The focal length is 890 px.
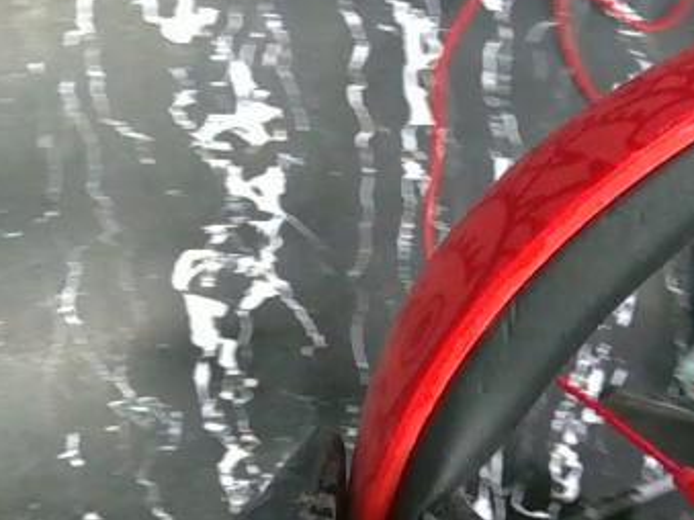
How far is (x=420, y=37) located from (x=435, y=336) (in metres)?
0.39

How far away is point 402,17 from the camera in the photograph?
464 mm

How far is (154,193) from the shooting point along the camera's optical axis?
1.326 ft

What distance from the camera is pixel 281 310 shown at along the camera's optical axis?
0.45 m

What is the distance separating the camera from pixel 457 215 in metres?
0.50

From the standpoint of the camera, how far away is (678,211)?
0.328ft

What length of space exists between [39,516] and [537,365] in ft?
1.14

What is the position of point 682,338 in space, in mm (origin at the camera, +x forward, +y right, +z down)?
(644, 249, 58)

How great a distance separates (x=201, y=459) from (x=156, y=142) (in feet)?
0.51

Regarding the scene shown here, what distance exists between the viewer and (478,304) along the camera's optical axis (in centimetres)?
9.9

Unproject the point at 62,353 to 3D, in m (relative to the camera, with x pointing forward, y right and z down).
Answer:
(0.391, -0.124, 0.041)

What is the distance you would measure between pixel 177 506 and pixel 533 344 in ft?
1.19

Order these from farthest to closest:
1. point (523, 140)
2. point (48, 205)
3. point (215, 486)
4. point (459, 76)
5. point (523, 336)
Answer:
1. point (523, 140)
2. point (459, 76)
3. point (215, 486)
4. point (48, 205)
5. point (523, 336)

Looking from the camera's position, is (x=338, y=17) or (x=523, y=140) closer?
(x=338, y=17)

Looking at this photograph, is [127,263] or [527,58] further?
[527,58]

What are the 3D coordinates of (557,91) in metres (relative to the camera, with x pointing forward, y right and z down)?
(0.532, 0.126, -0.100)

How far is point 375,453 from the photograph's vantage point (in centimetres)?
10.5

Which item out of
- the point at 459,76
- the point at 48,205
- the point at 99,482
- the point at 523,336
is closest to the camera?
the point at 523,336

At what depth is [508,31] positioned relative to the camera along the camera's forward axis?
504 millimetres

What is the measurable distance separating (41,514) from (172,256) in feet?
0.43

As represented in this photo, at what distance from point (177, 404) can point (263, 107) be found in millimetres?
147

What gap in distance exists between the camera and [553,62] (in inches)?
20.76
